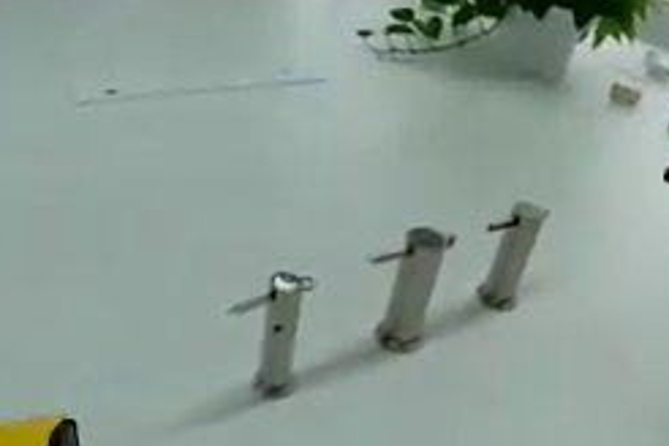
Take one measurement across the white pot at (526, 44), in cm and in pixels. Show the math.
Physical span ≈ 13.3 cm
Edge pixels: (494, 31), (571, 49)
Apparent span = √((571 − 494)² + (49 − 31)²) = 79 px
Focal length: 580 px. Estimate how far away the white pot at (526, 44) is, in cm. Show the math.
Distance from the camera = focal length × physical span / apparent span = 580 × 13.3 / 79 = 97.6 cm
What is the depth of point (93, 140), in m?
0.416
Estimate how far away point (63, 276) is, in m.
0.274
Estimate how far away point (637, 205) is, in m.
0.545
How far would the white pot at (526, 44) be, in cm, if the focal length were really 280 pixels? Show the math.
Distance from the camera = focal length × physical span / apparent span = 280 × 13.3 / 79 = 47.1 cm
